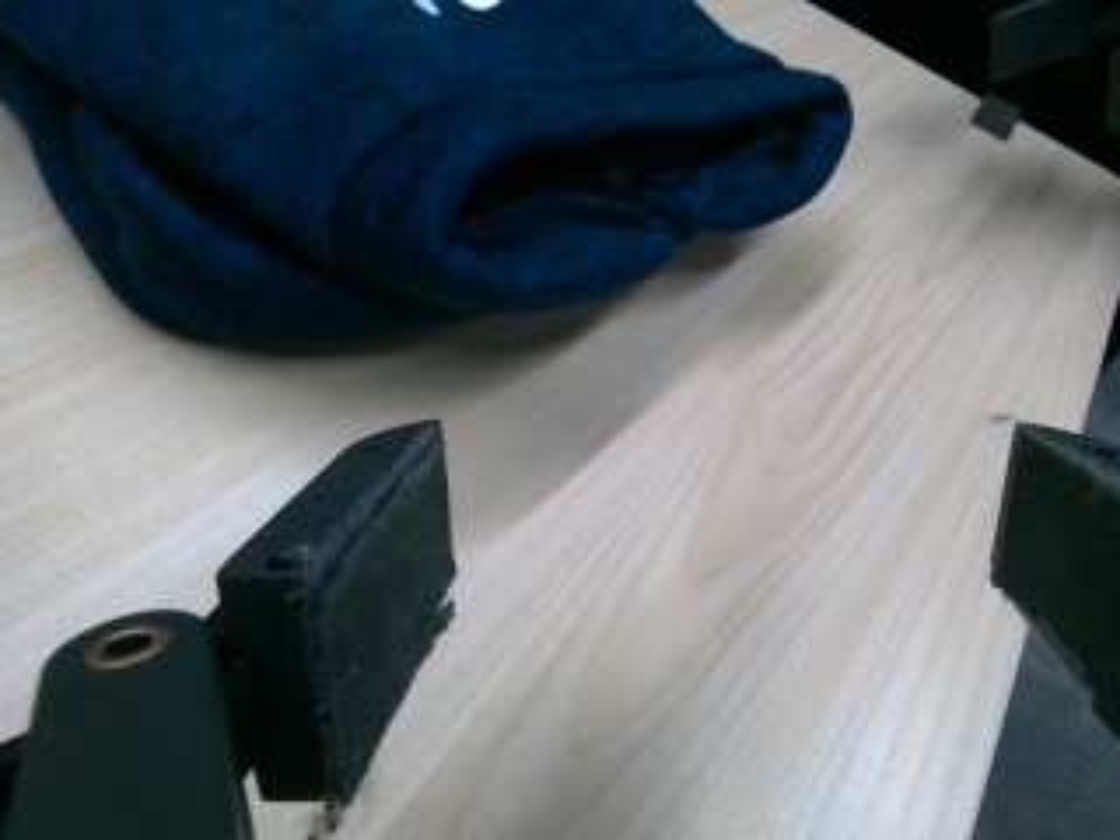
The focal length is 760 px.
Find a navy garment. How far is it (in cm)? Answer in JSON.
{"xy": [341, 169], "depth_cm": 13.8}
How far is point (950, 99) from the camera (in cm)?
39.3
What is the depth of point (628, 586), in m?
0.155
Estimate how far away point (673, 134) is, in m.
0.189
